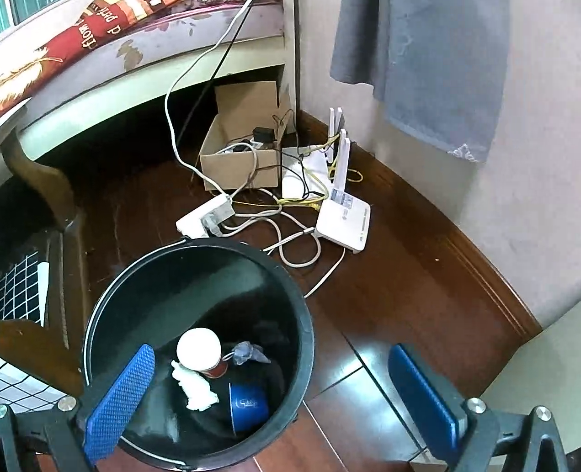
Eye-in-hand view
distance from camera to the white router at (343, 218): 0.603 metres
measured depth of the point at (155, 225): 0.665 metres
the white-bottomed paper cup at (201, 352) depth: 0.345 metres
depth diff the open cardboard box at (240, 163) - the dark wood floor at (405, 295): 0.148 metres
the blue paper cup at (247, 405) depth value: 0.328 metres
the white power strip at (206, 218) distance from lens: 0.599 metres
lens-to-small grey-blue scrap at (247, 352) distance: 0.407 metres
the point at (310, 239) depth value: 0.616 metres
